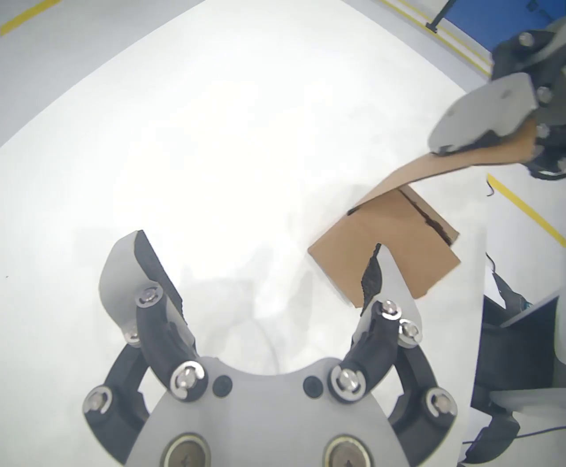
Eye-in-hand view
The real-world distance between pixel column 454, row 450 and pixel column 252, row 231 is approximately 0.34 meters.
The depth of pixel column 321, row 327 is 0.21 meters.
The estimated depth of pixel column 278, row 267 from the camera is 0.22 meters.
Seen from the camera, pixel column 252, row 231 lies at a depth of 0.22 meters.
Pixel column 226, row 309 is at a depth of 0.19 meters.
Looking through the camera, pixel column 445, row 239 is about 0.15 meters away.
